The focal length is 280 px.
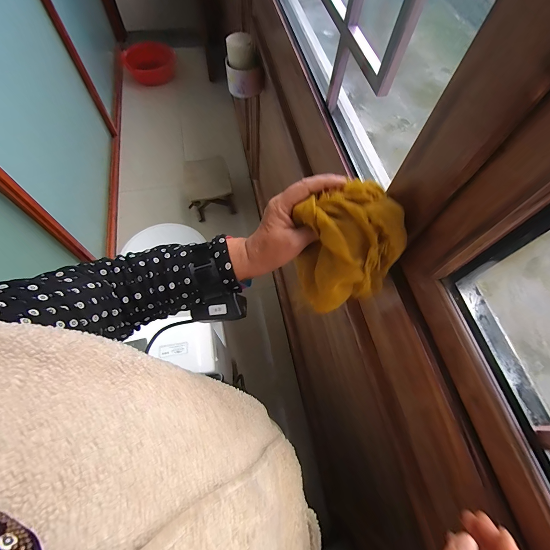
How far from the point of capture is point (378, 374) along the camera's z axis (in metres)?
0.505

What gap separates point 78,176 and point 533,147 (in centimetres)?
134.0

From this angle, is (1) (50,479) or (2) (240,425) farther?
(2) (240,425)

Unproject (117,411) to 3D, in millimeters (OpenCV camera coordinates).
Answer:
(-109, 94, 197)

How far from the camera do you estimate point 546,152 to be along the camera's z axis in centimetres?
19.9

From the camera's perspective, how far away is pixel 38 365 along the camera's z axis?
0.179 m

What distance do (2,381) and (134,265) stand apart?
0.202 metres

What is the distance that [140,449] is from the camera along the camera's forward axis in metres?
0.189

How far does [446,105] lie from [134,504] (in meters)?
0.380

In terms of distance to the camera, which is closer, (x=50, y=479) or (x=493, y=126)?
(x=50, y=479)

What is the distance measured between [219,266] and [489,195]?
27.8 centimetres

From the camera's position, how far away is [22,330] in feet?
0.596

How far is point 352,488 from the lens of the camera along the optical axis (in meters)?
0.968

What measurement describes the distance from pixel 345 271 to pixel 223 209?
1556 mm

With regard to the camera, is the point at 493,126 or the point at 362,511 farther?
the point at 362,511

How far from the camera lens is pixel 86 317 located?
0.907ft

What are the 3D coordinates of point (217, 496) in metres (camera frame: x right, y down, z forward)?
(-0.040, 0.153, 0.196)

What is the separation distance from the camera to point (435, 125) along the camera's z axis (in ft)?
0.900

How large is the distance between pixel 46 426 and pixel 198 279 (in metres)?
0.209

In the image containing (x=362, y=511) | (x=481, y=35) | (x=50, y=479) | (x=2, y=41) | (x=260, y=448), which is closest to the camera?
(x=50, y=479)

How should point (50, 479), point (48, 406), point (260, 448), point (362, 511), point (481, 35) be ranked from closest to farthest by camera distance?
point (50, 479), point (48, 406), point (481, 35), point (260, 448), point (362, 511)

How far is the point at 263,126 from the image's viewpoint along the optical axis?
1294 mm

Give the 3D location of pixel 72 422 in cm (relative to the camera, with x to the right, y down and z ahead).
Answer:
(-12.1, 8.8, 17.0)
